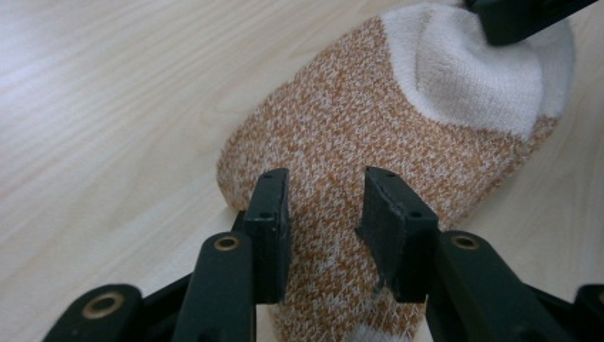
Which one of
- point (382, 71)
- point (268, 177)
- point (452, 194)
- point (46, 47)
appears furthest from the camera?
point (46, 47)

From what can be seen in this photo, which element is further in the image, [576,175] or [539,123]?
[576,175]

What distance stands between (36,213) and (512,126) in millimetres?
226

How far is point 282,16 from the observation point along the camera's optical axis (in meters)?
0.24

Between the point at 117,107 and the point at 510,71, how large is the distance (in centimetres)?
20.8

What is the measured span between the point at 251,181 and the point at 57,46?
180mm

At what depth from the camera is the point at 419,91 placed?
14.5cm

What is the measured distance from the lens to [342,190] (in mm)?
128

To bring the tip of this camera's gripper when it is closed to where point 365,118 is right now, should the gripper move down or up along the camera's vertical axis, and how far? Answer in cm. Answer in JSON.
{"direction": "up", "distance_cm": 3.1}

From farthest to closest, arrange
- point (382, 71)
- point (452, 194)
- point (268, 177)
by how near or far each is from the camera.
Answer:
1. point (382, 71)
2. point (452, 194)
3. point (268, 177)

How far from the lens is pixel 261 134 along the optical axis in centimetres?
13.0

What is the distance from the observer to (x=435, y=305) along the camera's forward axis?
70 millimetres

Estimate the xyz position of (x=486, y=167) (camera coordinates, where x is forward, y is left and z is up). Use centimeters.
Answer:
(13.3, -8.0, 0.2)

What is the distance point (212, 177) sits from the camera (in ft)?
0.56

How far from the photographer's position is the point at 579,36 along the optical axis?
282mm

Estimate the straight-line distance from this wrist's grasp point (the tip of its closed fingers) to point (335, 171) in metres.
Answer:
0.02

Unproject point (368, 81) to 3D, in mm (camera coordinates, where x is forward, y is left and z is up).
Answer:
(147, -31, 43)

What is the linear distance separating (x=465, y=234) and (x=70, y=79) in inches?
8.90

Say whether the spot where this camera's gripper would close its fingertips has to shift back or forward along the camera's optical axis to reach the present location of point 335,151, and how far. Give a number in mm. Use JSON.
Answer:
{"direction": "forward", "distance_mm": 20}

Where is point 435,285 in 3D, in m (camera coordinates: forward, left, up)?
(0.071, -0.030, -0.026)

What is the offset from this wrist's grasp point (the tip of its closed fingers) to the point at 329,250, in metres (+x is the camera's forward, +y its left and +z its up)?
(0.004, -0.001, -0.022)

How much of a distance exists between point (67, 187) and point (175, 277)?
75 millimetres

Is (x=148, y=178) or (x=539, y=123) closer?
(x=539, y=123)

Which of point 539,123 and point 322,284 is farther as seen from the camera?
point 539,123

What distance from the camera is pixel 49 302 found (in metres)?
0.13

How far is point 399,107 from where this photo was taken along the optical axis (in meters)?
0.14

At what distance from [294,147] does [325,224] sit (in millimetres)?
36
